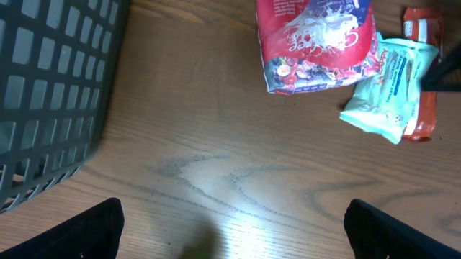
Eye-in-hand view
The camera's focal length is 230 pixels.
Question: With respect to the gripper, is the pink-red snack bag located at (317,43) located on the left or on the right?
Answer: right

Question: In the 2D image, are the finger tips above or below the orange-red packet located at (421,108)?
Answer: below

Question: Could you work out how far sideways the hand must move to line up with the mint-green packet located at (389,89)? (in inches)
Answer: right: 7.4 in

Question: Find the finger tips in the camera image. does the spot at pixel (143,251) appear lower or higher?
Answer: lower

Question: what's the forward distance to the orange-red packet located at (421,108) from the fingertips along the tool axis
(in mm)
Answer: 204 mm

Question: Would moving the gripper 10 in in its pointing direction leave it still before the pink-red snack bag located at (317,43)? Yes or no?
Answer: no

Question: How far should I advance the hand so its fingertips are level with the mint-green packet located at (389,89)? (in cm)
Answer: 19.9 cm

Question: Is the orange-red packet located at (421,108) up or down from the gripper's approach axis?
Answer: down

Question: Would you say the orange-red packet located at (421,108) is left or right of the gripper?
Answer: right

